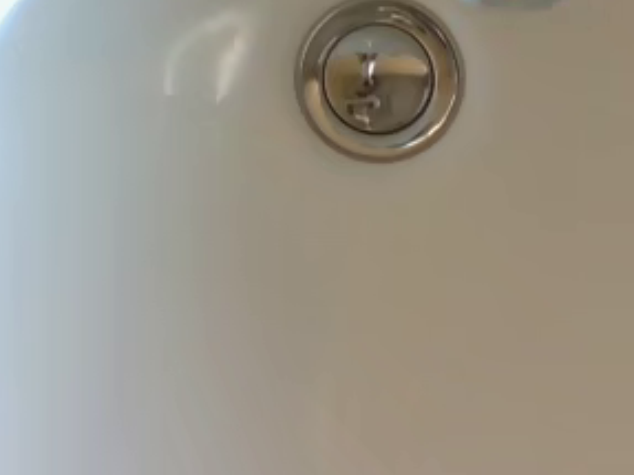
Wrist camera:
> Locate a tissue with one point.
I don't see any tissue in this image.
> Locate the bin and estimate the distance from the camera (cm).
No bin in view, so I can't say.
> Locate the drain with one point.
(x=378, y=76)
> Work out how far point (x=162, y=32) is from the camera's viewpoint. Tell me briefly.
Depth: 41.9 cm.
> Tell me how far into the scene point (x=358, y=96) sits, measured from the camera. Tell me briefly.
43.8 cm from the camera.
